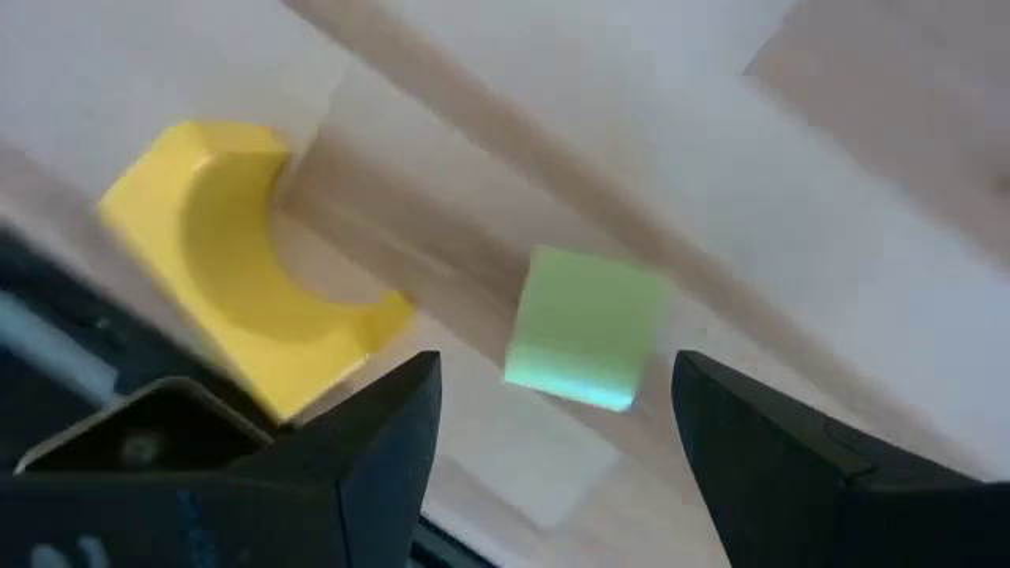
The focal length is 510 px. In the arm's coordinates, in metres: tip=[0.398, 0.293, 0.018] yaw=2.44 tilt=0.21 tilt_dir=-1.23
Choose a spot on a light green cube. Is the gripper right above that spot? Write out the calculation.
Light green cube: pixel (584, 328)
Going straight down, the gripper lands at: (563, 367)
Offset right in the image ≈ 0.004 m
Offset up in the image ≈ 0.007 m
Image right, in the arm's axes = (cos(yaw), sin(yaw)) = (cos(2.44), sin(2.44)) = (-0.764, 0.645)
Image up, in the arm's axes = (-sin(yaw), cos(yaw)) = (-0.645, -0.764)
Move = offset right × image right + offset up × image up = 0.004 × (-0.764, 0.645) + 0.007 × (-0.645, -0.764) = (-0.008, -0.003) m
Goal = tip + move = (0.398, 0.293) + (-0.008, -0.003) = (0.390, 0.290) m
Length of the move = √((-0.008)² + (-0.003)²) = 0.009 m
Lined up (within 0.02 m)? 0.009 < 0.02, so yes
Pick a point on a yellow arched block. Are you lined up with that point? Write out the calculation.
Yellow arched block: pixel (250, 264)
Going straight down, the gripper lands at: (563, 367)
Offset right in the image ≈ -0.079 m
Offset up in the image ≈ 0.019 m
Image right, in the arm's axes = (cos(yaw), sin(yaw)) = (cos(2.44), sin(2.44)) = (-0.764, 0.645)
Image up, in the arm's axes = (-sin(yaw), cos(yaw)) = (-0.645, -0.764)
Move = offset right × image right + offset up × image up = -0.079 × (-0.764, 0.645) + 0.019 × (-0.645, -0.764) = (0.048, -0.065) m
Goal = tip + move = (0.398, 0.293) + (0.048, -0.065) = (0.446, 0.228) m
Length of the move = √(0.048² + (-0.065)²) = 0.081 m
Lined up (within 0.02 m)? 0.081 ≥ 0.02, so no
